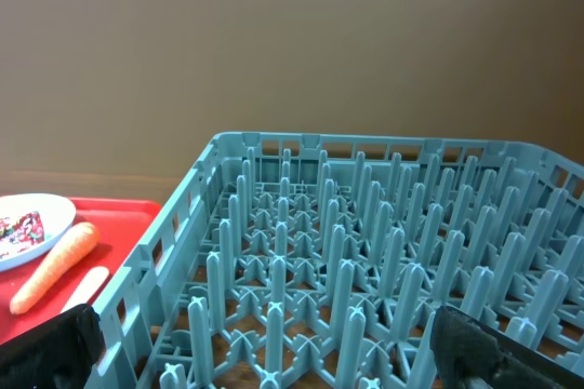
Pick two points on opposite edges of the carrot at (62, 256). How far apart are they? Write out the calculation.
Physical size: about 12.1 cm
Endpoints: (9, 310), (93, 226)
Apparent size = sqrt((93 - 9)^2 + (310 - 226)^2) = 119 px
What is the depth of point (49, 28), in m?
0.552
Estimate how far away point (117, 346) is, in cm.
23.4
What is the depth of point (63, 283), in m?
0.378
